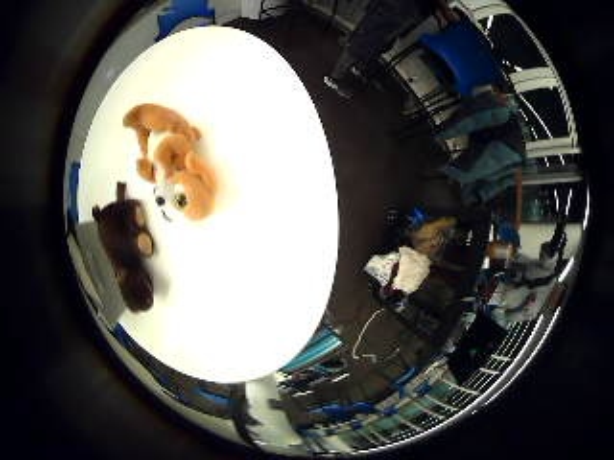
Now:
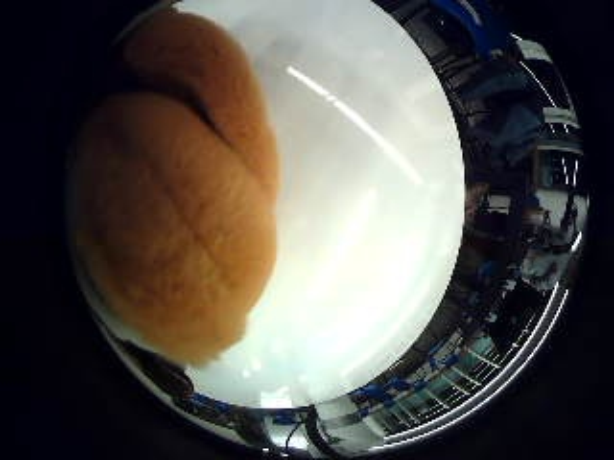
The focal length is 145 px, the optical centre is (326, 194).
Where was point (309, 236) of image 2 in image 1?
[229, 215]
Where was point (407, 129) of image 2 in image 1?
[279, 178]
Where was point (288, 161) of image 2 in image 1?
[226, 188]
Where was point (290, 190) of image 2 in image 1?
[225, 197]
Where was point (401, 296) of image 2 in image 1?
[276, 264]
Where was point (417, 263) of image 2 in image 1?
[284, 246]
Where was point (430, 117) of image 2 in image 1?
[302, 170]
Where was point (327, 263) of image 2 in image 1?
[234, 227]
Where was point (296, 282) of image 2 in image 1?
[222, 232]
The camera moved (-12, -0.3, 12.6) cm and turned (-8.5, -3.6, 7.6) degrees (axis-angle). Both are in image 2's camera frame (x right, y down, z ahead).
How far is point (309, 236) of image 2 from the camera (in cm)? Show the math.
Same point in image 1: (229, 215)
Lens distortion: too large to triangulate
Depth by eye ≈ 7.4 cm
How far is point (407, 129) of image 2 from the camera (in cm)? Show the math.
Same point in image 1: (279, 178)
Lens distortion: too large to triangulate
Depth by eye ≈ 8.8 cm
